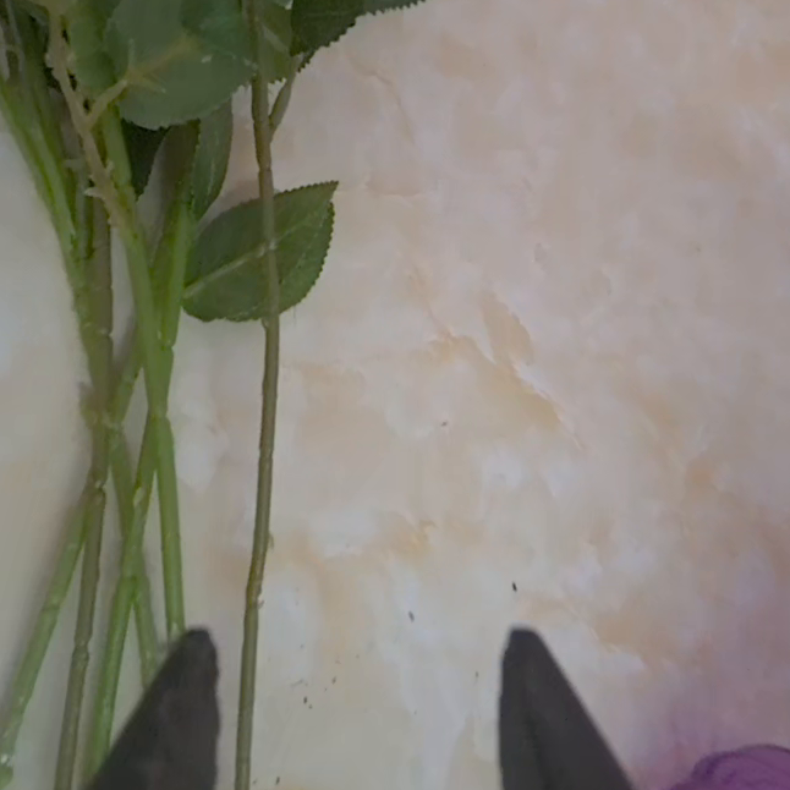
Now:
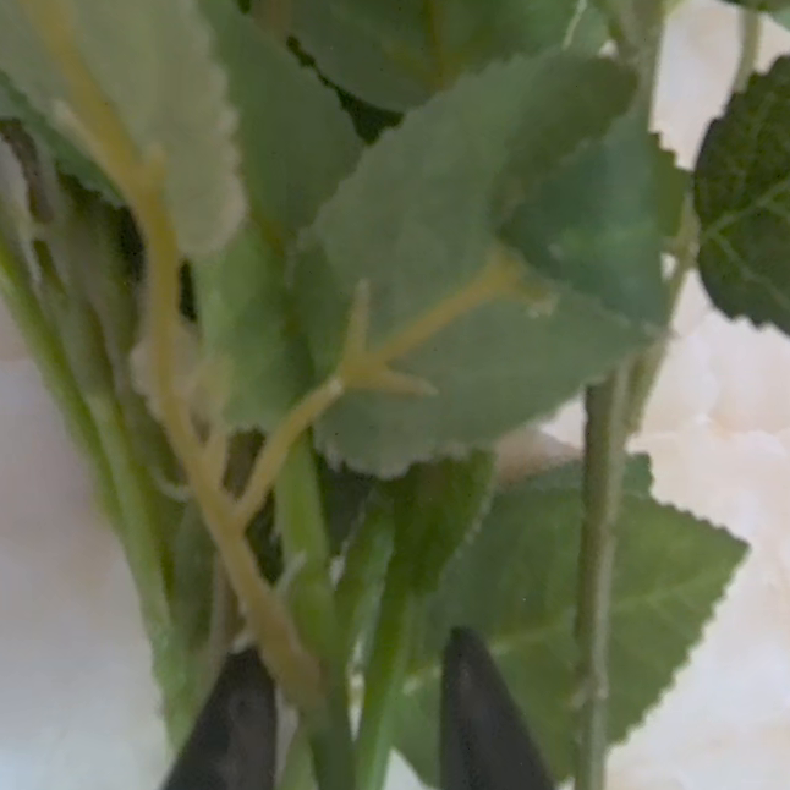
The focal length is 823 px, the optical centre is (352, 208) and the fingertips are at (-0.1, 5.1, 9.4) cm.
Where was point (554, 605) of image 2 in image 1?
[261, 238]
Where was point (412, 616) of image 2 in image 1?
[187, 231]
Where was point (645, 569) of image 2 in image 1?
[288, 214]
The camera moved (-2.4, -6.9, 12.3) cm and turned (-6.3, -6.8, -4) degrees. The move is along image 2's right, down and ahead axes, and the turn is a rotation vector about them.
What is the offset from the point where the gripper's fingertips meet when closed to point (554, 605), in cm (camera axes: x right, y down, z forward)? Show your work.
In image 1: (261, 238)
Lens distortion: small
Corrected for the turn = (261, 238) rotated by (6.3, 6.8, 4) degrees = (360, 144)
Disparity in y = 144 − 605 = -461 px
Pixels from centre = 144 − 208 = -64 px
Depth = (focal length × move down − pixels from centre × move ahead) ÷ disparity = (823 × (-6.9) − (-64) × 12.3) ÷ (-461) = (-5678.7 − (-787.2)) ÷ (-461) = -4891.5 ÷ (-461) = 10.6 cm
Right of the camera ≈ 2.6 cm
Down from the camera ≈ 4.8 cm
Offset = (right, down, depth) − fingertips = (2.6, 4.8, 10.6) − (-0.1, 5.1, 9.4) = (2.7, -0.3, 1.2) cm
If I closed now, would that point be between the fingertips? maybe
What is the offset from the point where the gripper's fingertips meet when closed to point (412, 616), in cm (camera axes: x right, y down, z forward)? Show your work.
In image 1: (187, 231)
Lens distortion: small
Corrected for the turn = (187, 231) rotated by (6.3, 6.8, 4) degrees = (288, 133)
Disparity in y = 133 − 616 = -483 px
Pixels from centre = 133 − 208 = -75 px
Depth = (focal length × move down − pixels from centre × move ahead) ÷ disparity = (823 × (-6.9) − (-75) × 12.3) ÷ (-483) = (-5678.7 − (-922.5)) ÷ (-483) = -4756.2 ÷ (-483) = 9.8 cm
Right of the camera ≈ 0.7 cm
Down from the camera ≈ 4.6 cm
Offset = (right, down, depth) − fingertips = (0.7, 4.6, 9.8) − (-0.1, 5.1, 9.4) = (0.8, -0.5, 0.4) cm
If I closed now, would that point be between the fingertips? maybe
